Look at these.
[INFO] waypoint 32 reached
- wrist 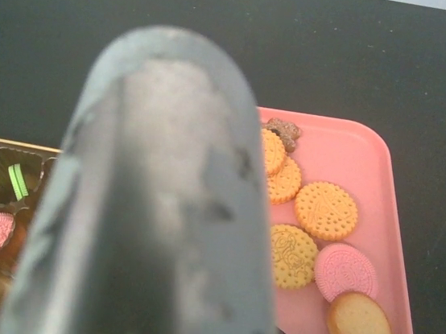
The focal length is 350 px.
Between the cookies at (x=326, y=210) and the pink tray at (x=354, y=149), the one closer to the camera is the cookies.
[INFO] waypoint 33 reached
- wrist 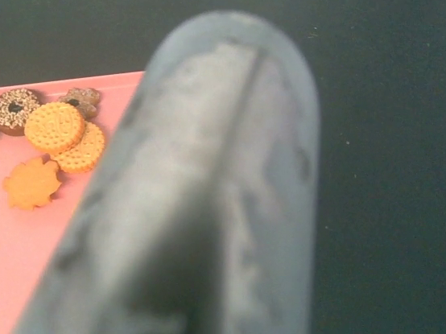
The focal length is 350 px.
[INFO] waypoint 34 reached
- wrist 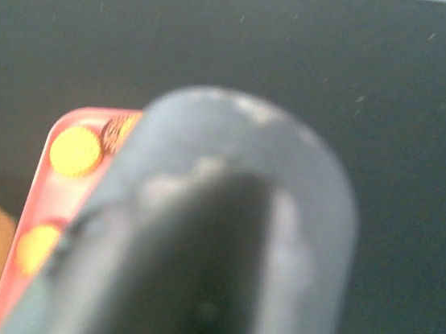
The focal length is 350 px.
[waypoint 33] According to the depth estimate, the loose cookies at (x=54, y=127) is 28.2 cm from the camera.
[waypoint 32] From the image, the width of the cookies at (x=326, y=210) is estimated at 4.8 cm.
